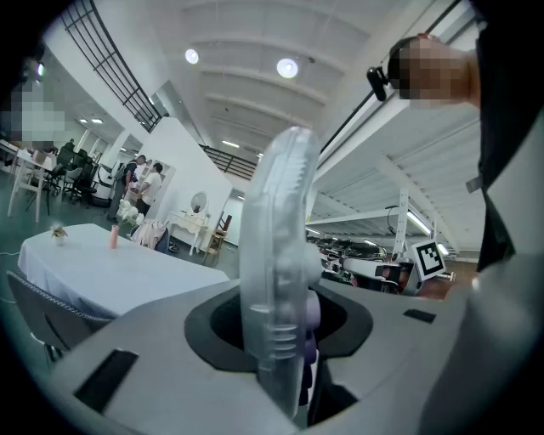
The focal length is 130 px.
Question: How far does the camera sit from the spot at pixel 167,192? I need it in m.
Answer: 3.04

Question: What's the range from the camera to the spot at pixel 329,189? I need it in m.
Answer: 2.84

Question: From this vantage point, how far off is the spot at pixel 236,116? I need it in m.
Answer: 5.66

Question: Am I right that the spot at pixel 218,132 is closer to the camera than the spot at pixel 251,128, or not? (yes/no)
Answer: no

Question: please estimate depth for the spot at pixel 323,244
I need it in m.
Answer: 1.64

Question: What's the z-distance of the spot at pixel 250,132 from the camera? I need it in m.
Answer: 6.48

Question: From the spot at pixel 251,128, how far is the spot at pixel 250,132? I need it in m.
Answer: 0.34

